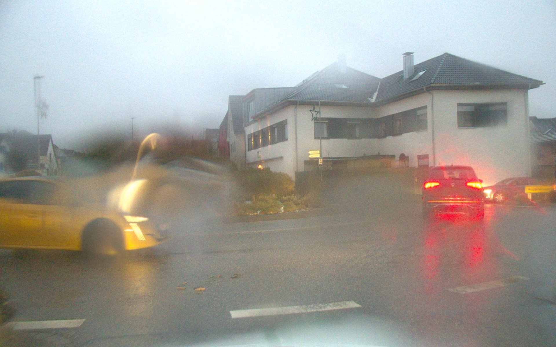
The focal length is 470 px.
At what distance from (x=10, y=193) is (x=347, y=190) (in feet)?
91.2

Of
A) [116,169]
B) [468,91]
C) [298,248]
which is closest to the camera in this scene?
[298,248]

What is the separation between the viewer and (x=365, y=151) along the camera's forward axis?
4046 cm

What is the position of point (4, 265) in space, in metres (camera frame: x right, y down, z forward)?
(-4.81, 1.57, 8.09)

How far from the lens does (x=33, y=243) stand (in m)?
8.25

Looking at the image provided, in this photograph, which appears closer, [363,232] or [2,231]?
[2,231]

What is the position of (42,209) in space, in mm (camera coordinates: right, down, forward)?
(-4227, 655, 8236)

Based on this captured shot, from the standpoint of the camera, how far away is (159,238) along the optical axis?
9013 millimetres

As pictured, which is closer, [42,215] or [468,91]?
[42,215]

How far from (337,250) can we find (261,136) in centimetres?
3819

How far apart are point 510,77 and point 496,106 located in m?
2.39

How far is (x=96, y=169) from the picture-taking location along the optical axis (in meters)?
15.4

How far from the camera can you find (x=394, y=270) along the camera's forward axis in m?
7.16

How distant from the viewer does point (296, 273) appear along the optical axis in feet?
23.3

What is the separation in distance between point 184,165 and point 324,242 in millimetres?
10588

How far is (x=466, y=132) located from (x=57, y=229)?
30687mm

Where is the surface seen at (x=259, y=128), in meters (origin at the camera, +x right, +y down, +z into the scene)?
(-2.29, -4.06, 47.12)

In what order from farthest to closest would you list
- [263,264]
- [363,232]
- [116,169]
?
[116,169]
[363,232]
[263,264]

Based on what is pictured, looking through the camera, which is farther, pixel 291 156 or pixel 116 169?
pixel 291 156

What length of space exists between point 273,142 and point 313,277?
3659 centimetres

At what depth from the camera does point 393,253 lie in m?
8.52

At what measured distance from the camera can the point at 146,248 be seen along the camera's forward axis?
9.05m

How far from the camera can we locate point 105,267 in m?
7.65
